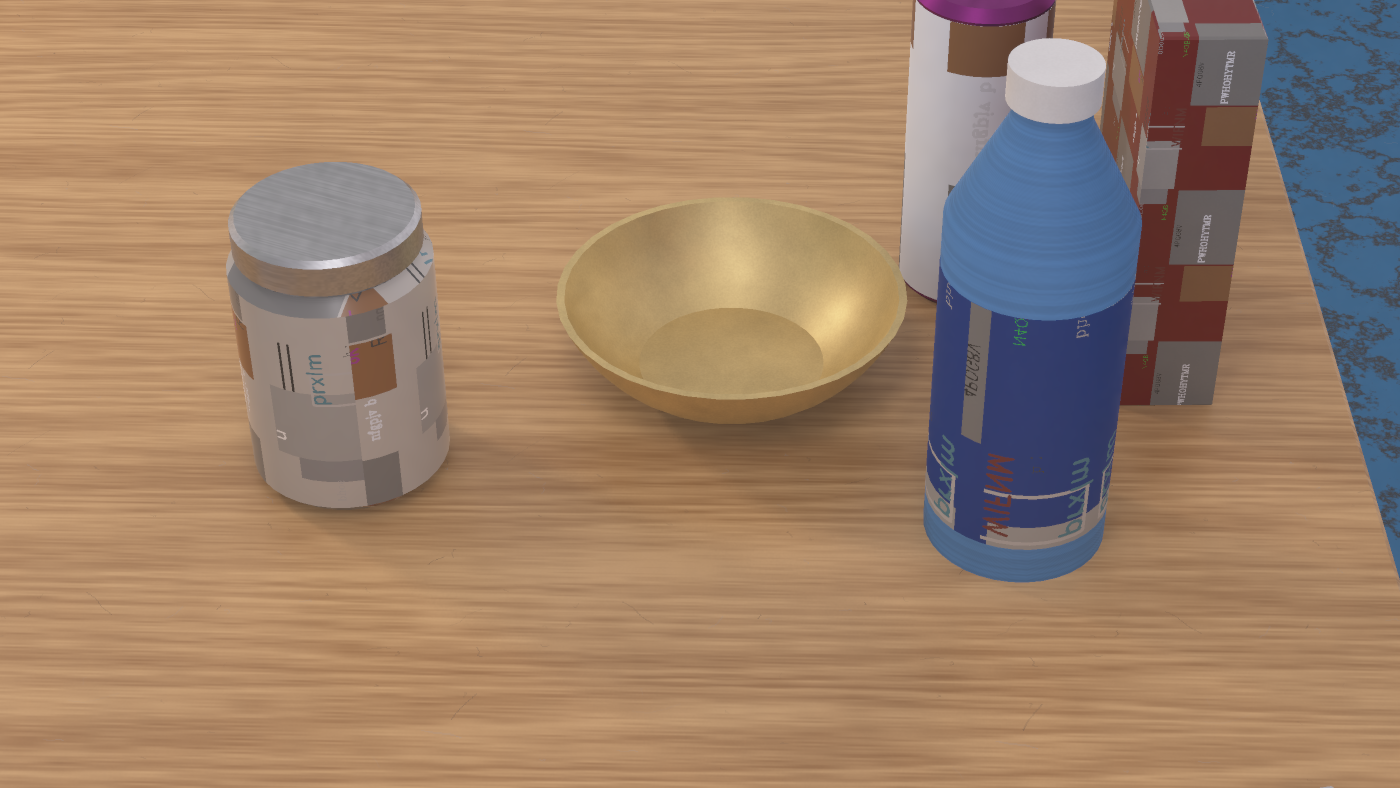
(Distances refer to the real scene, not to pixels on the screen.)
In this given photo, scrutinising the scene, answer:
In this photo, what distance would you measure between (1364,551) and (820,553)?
190mm

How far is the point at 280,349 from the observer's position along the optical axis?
0.825 metres

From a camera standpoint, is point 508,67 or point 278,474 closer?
point 278,474

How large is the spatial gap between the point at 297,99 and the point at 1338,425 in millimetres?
484

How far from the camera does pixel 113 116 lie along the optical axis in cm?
108.9

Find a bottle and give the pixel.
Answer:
(1032, 329)

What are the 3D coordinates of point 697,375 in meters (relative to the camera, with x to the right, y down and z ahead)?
(-0.001, -0.007, 0.928)

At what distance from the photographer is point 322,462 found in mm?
852

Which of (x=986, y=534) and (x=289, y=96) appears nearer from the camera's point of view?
(x=986, y=534)

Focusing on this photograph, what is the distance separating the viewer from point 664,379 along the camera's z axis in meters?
0.926

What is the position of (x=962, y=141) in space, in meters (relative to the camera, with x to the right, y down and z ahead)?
(0.099, -0.095, 0.917)

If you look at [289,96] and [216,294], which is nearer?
[216,294]

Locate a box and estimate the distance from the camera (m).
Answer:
(1182, 178), 0.855 m

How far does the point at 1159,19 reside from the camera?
83.2 centimetres

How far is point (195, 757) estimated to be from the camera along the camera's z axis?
776 millimetres

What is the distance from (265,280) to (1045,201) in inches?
10.22

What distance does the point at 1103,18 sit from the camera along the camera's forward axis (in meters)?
1.155

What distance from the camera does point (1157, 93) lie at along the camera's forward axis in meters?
0.835

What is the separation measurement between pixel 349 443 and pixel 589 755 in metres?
0.149
